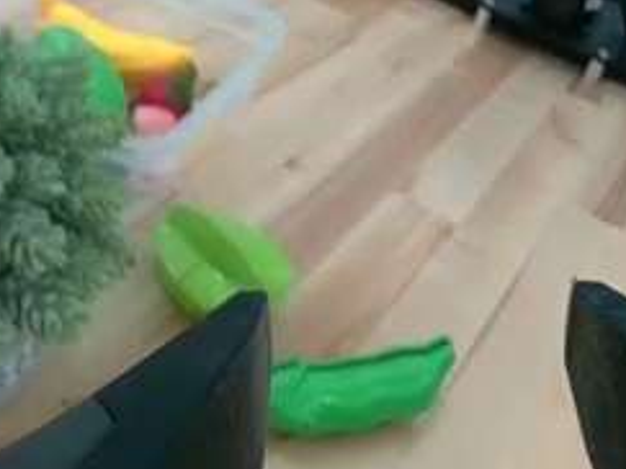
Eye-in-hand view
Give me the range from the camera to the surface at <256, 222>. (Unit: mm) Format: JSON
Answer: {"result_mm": 453}
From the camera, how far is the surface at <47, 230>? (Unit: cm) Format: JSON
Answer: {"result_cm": 25.8}
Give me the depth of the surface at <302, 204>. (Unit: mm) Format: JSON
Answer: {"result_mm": 475}
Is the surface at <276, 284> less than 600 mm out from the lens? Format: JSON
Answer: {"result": true}
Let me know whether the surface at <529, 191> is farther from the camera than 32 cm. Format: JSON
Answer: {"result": true}
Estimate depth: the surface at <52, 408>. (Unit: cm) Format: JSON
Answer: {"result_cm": 33.8}
